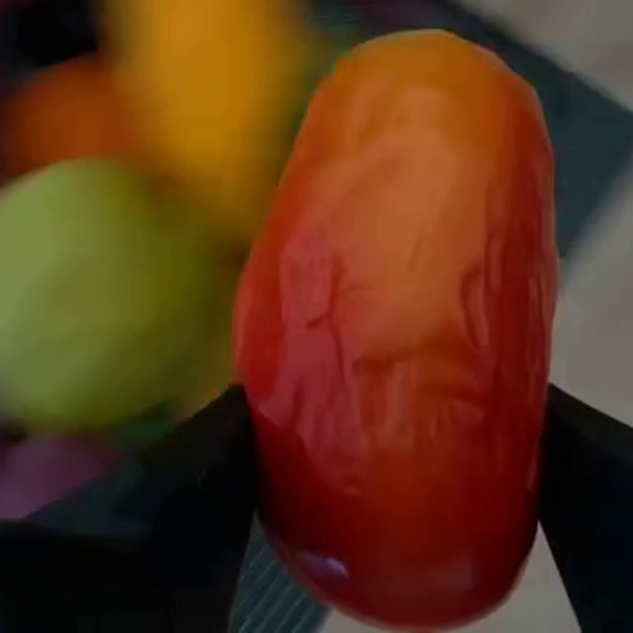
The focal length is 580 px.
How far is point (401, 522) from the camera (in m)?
0.081
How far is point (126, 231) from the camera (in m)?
0.166
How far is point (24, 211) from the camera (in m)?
0.159
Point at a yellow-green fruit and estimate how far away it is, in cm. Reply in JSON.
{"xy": [98, 274], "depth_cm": 16.2}
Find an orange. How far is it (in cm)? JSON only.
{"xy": [62, 114], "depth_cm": 18.5}
